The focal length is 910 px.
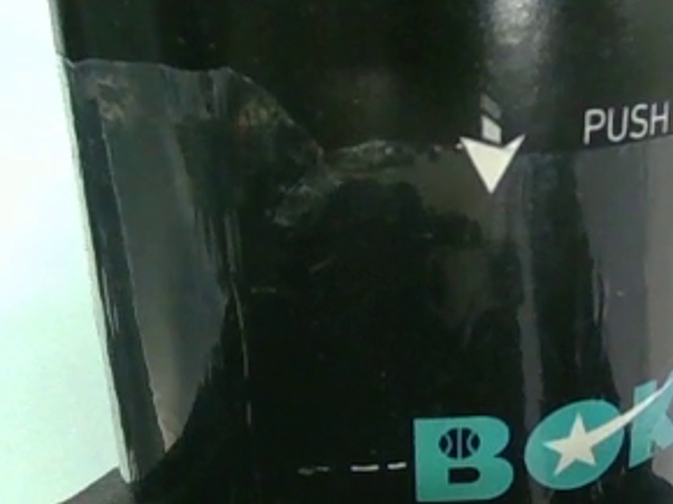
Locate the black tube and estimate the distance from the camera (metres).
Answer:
[404, 365], 0.068 metres

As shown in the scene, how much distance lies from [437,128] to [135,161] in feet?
0.077

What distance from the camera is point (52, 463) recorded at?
337 millimetres

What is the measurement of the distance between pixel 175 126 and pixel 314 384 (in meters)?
0.021

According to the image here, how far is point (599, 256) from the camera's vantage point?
0.069 meters

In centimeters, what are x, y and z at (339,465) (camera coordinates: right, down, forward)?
(0.0, 1.7, 7.1)

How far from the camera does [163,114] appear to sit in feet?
0.222

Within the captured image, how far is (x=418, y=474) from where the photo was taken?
70mm

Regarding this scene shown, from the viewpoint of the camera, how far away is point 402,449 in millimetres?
70

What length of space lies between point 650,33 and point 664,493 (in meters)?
0.043

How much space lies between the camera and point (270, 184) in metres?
0.065

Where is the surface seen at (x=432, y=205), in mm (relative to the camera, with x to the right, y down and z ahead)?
(7, -3, 64)

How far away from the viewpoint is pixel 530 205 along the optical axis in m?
0.066

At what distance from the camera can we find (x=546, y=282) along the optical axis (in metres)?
0.067
